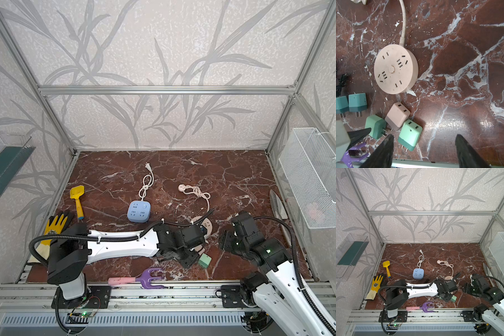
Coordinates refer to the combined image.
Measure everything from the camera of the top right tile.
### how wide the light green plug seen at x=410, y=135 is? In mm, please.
42 millimetres.

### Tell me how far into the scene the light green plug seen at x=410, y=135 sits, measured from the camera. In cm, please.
19.9 centimetres.

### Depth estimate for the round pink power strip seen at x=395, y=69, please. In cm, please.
20.1 centimetres.

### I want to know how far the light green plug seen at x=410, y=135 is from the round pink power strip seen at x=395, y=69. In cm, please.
13.4 centimetres.

